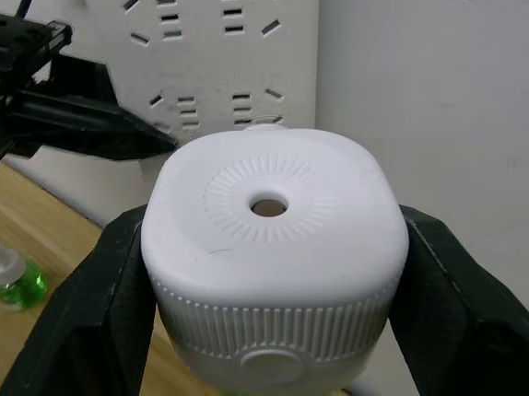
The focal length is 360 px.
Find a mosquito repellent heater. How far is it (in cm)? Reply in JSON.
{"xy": [266, 221], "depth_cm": 7.6}
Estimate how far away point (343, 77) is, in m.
0.158
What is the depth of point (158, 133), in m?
0.172
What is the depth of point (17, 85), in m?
0.155
